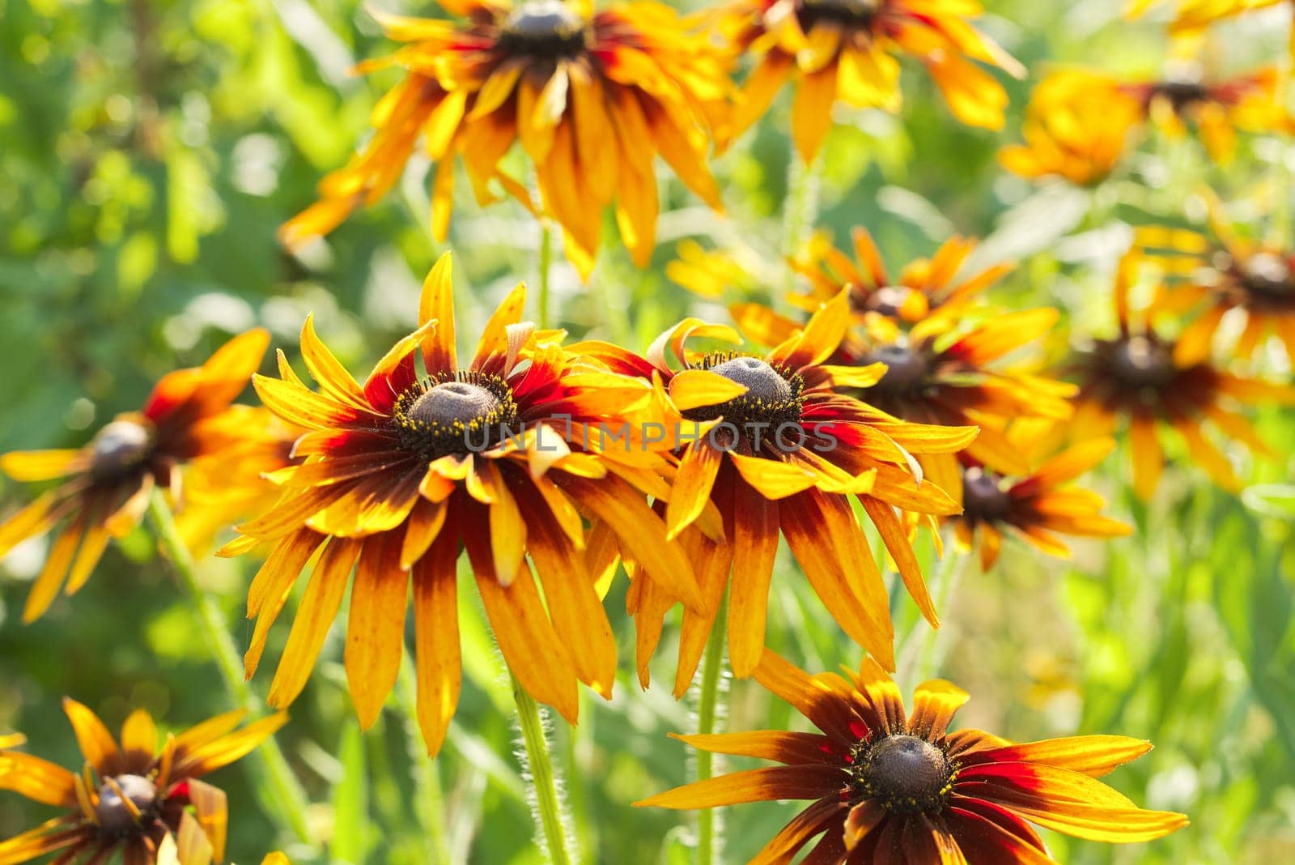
Prompt: Tell me the actual length of the flower disc florets at column 455, row 415. Round it.
Response: 2 centimetres

Prompt: Please report the distance between the lens and the black cone-shaped center at column 453, row 404. Round it.
Response: 34 centimetres

Prompt: Does the bicolor yellow and red flower at column 456, row 500 surpass 10 centimetres in width? (Y/N)
Response: N

